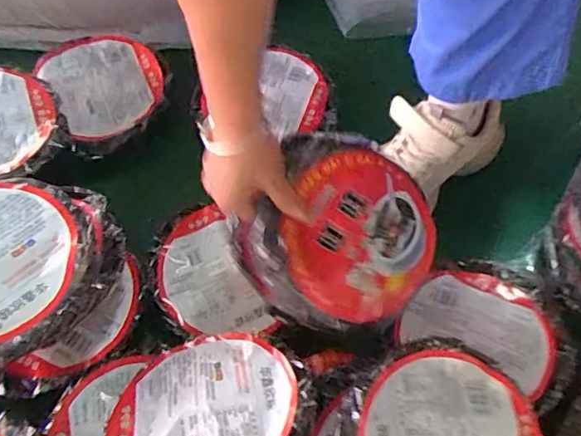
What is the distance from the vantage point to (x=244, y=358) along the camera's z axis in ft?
1.574

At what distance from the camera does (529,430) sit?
17.02 inches

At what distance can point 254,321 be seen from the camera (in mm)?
549

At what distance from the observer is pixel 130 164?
2.147 feet

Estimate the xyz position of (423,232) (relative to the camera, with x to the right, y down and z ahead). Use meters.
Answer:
(0.120, 0.013, 0.495)

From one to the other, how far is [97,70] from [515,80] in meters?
0.486

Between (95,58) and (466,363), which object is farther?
(95,58)

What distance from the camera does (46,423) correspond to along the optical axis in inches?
19.91

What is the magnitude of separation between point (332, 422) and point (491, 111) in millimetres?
390

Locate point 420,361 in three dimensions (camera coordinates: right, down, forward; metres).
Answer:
(0.104, 0.115, 0.438)

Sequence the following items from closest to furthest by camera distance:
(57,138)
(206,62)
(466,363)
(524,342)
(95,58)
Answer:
(206,62) → (466,363) → (524,342) → (57,138) → (95,58)

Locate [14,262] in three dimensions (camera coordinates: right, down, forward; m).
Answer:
(-0.235, 0.039, 0.480)

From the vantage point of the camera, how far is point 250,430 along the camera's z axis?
423 millimetres

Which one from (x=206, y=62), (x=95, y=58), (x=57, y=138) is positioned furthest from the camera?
(x=95, y=58)

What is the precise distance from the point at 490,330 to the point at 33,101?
1.799ft

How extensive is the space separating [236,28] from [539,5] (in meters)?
0.278

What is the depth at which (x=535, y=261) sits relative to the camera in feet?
2.063

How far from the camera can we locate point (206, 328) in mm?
552

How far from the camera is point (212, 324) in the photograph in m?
0.553

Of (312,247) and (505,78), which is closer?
(312,247)

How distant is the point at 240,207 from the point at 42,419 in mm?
269

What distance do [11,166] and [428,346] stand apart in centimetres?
45.5

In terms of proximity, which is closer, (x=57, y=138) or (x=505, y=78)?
(x=505, y=78)
